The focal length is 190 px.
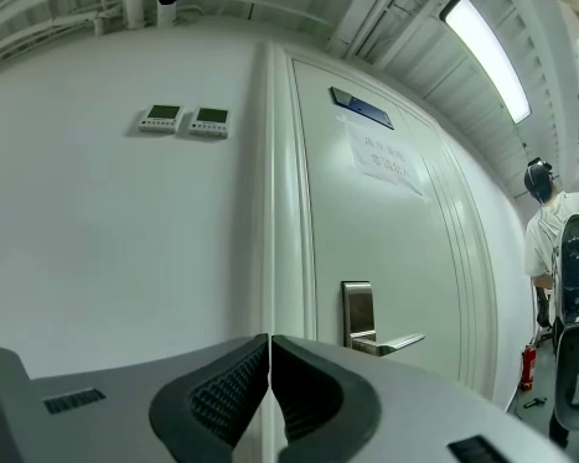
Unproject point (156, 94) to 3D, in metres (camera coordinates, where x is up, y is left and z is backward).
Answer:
(0.358, 0.327, -0.349)

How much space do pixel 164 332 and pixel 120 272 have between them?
4.57 inches

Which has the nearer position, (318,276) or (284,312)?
(284,312)

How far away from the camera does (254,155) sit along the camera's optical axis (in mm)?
383

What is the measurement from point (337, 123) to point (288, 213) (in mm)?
395

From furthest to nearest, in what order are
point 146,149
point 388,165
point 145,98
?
point 388,165, point 145,98, point 146,149

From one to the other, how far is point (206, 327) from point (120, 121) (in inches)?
18.73

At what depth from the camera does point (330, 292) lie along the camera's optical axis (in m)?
0.349

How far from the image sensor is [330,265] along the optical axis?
1.205 ft

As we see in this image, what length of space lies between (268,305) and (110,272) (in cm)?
26.0

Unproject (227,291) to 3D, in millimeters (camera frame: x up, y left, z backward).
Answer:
(-96, 98, -276)

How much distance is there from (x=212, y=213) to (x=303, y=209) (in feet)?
0.584

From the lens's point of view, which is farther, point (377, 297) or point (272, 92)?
point (272, 92)

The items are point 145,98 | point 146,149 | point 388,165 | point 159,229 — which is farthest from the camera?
point 388,165

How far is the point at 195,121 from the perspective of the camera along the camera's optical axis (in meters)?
0.344

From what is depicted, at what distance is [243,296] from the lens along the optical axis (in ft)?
0.929

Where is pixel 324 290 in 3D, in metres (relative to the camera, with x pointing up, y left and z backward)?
(-0.112, -0.067, -0.345)

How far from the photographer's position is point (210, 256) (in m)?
0.283

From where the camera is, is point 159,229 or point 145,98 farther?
point 145,98

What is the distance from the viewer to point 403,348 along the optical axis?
1.220ft

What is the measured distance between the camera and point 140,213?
26.0 cm

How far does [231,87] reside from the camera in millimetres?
440

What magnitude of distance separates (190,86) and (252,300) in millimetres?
560
